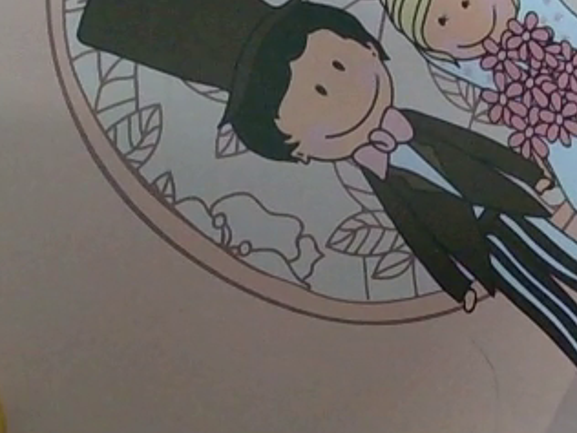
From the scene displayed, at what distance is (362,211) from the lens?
0.13 meters

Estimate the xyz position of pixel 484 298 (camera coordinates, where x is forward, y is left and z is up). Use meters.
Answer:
(0.132, -0.036, -0.015)

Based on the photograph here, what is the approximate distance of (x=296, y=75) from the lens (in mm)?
131

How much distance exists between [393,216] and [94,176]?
2.06 inches

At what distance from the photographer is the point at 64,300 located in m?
0.12

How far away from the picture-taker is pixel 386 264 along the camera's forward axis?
12.9cm

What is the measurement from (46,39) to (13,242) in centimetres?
3.4

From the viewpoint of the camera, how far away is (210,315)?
121 mm

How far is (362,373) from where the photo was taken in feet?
0.41

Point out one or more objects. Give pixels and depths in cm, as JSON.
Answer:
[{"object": "tin lid", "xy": [55, 304], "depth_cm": 11.7}]

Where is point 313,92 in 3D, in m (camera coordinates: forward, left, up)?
(0.131, -0.005, 0.023)

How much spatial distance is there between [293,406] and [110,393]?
2.9 centimetres

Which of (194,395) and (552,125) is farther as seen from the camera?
(552,125)

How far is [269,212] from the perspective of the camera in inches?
4.97

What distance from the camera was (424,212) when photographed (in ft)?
0.43
